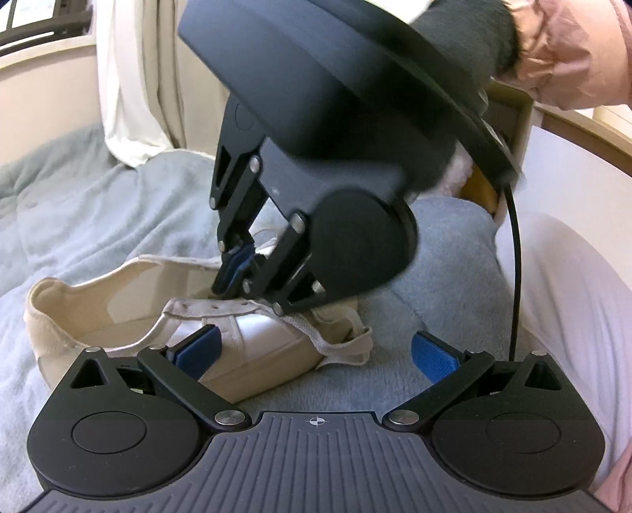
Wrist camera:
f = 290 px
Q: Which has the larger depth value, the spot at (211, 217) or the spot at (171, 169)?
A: spot at (171, 169)
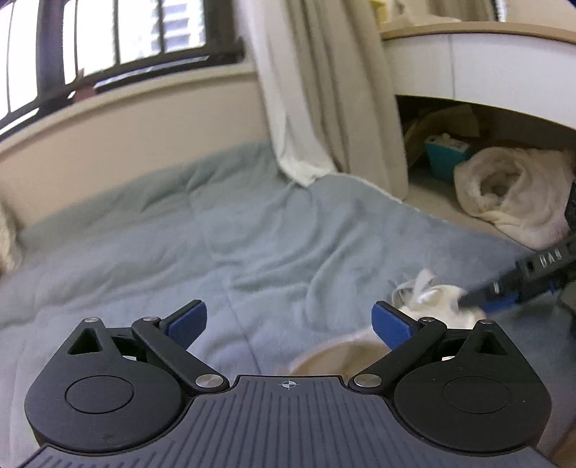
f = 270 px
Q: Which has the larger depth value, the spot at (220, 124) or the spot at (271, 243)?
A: spot at (220, 124)
